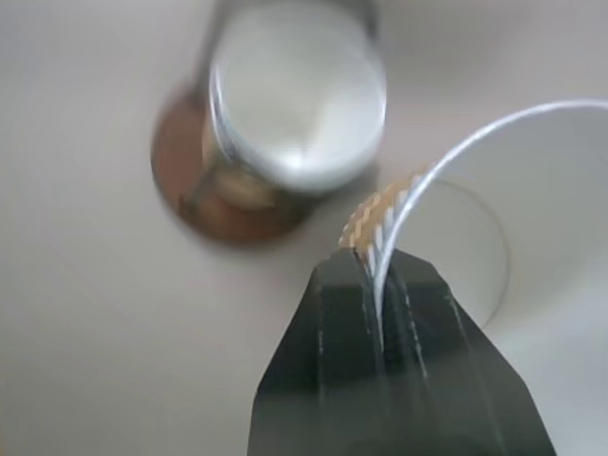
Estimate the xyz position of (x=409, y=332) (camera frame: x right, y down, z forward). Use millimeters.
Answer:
(13, 13, 69)

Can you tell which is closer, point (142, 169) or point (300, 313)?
point (300, 313)

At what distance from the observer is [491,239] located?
16.0 cm

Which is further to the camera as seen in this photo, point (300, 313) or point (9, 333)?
point (9, 333)

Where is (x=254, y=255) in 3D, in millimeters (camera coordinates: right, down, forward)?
(-28, 16, 317)

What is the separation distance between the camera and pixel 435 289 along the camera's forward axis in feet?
0.251

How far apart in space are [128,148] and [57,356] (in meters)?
0.116

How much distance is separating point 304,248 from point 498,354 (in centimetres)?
25.7

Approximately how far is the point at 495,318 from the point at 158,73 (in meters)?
0.239

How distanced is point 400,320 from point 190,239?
9.77 inches

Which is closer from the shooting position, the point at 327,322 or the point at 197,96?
the point at 327,322

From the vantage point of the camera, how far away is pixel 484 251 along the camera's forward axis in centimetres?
16.2

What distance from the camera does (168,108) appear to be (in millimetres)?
312

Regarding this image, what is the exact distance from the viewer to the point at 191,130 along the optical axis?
0.313 m

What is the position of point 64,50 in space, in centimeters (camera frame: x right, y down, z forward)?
(-13.2, -9.8, 30.2)

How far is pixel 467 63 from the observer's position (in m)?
0.384

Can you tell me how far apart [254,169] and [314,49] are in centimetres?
6.2

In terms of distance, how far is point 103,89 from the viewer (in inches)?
12.01

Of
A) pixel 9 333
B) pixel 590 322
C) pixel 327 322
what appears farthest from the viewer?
pixel 9 333

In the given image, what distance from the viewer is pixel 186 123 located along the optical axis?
1.026 ft

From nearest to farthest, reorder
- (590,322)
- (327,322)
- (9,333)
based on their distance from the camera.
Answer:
(327,322) < (590,322) < (9,333)

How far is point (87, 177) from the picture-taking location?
0.297 meters
